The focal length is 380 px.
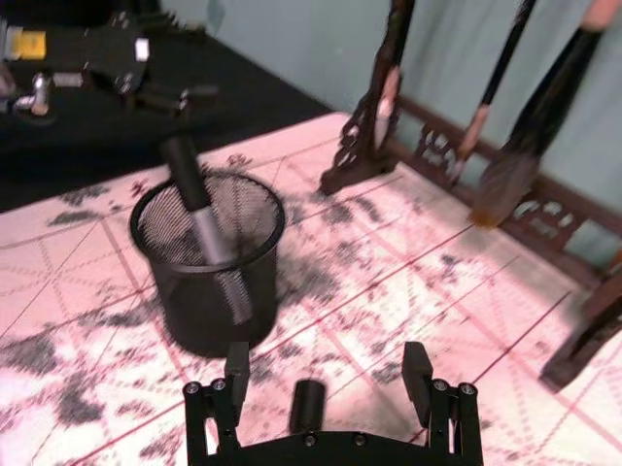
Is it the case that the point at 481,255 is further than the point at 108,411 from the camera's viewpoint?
Yes

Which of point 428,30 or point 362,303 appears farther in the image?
point 428,30

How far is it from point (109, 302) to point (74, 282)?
38mm

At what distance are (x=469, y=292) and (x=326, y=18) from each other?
0.383 metres

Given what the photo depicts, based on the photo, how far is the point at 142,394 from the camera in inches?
9.90

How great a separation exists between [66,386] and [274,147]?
1.121 ft

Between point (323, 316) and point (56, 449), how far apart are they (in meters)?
0.193

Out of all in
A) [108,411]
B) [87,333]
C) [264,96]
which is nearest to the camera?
[108,411]

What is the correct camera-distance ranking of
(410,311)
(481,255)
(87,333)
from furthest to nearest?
(481,255) → (410,311) → (87,333)

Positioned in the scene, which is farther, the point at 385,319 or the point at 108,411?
the point at 385,319

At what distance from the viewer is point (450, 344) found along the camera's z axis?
0.306m

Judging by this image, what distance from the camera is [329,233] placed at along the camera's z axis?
0.390 metres

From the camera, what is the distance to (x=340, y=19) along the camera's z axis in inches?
18.67

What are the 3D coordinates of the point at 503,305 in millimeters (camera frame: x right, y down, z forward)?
(171, 64, 339)

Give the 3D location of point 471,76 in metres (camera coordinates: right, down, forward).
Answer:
(0.158, -0.156, 0.375)

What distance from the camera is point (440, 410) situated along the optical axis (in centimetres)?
13.3

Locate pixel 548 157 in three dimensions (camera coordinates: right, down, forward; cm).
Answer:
(22.3, -7.2, 35.7)

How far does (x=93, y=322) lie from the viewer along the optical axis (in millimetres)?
286

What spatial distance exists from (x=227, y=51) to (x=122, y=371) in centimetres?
56.5

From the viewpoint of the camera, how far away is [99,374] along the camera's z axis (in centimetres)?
25.8

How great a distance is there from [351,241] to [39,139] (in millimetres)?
380

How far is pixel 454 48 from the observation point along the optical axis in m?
0.377

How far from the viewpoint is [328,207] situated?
41.7cm
